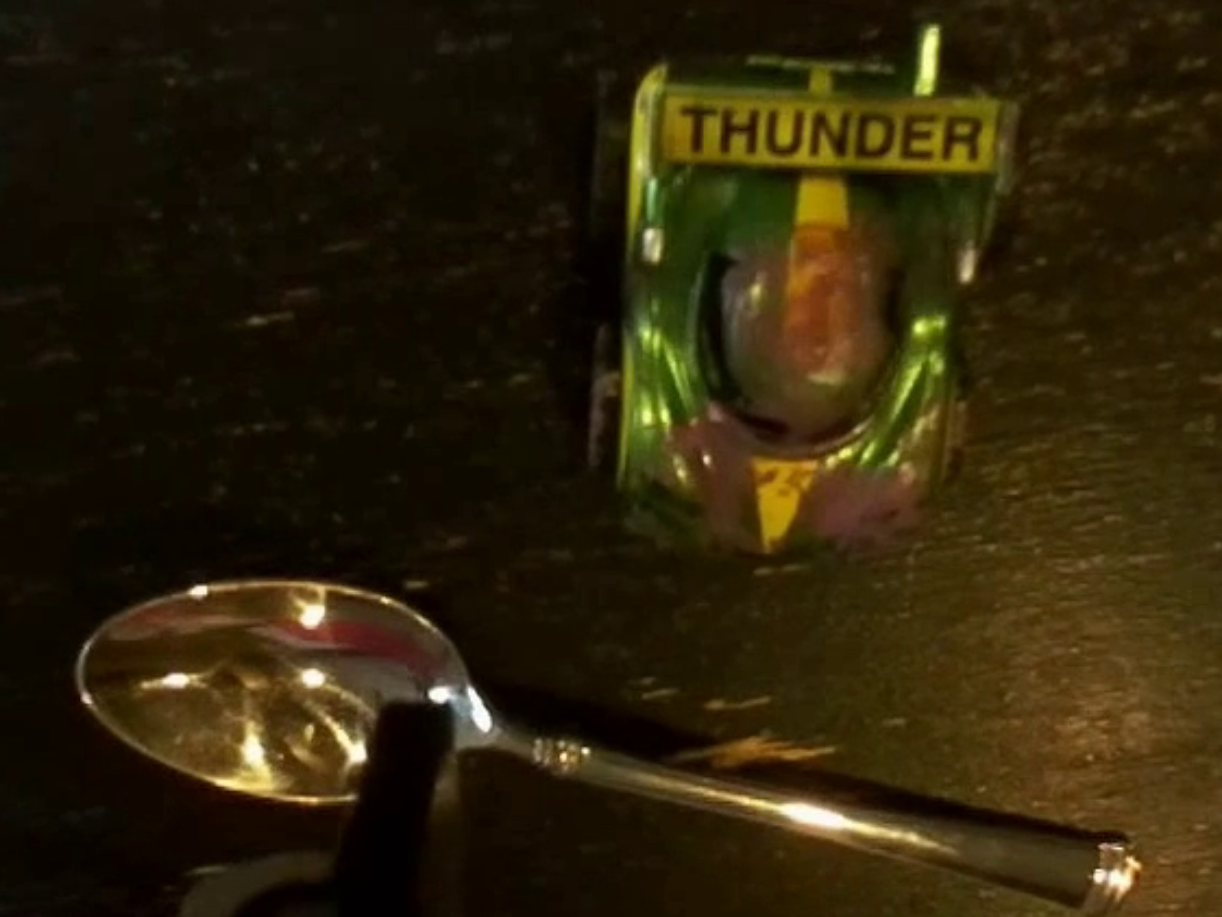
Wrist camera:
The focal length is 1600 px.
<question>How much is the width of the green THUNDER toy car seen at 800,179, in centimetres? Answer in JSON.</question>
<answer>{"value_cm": 5.0}</answer>
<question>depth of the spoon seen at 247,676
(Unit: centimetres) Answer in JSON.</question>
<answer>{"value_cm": 27.5}</answer>
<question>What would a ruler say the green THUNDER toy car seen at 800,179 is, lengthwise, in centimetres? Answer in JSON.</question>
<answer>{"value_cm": 7.2}</answer>
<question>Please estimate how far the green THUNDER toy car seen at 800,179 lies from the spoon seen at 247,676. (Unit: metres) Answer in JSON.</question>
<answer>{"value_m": 0.125}</answer>
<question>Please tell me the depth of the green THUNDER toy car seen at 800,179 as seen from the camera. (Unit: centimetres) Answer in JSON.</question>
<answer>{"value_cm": 23.0}</answer>
